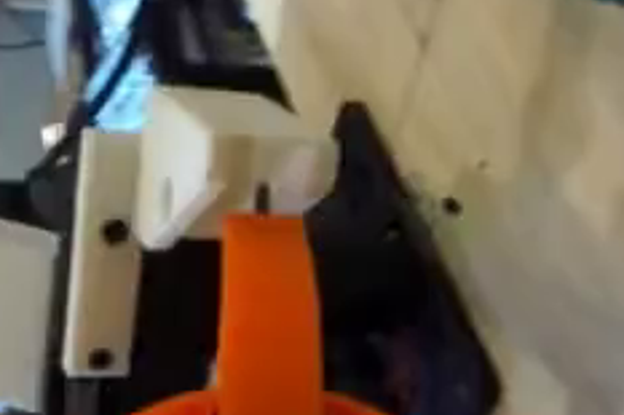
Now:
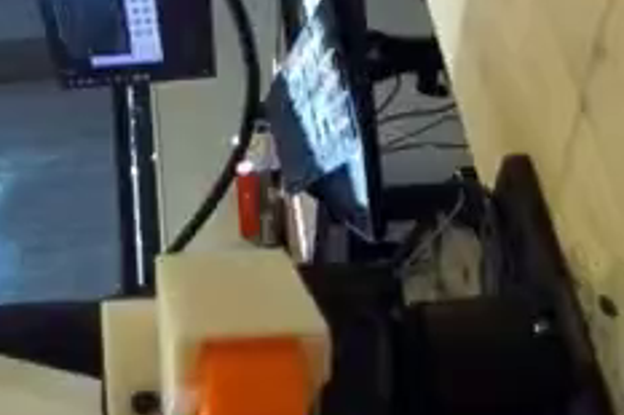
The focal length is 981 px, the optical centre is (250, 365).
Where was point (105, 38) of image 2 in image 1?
out of view
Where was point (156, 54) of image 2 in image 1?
out of view
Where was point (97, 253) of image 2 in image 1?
out of view
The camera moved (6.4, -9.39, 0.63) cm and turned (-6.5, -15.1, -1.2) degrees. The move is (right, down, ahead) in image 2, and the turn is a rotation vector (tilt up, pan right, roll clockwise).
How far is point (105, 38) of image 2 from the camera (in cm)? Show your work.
Same point in image 1: out of view, so can't triangulate
Depth by eye ≈ 159.5 cm
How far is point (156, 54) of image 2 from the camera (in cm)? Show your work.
Same point in image 1: out of view, so can't triangulate
Depth by eye ≈ 159.9 cm
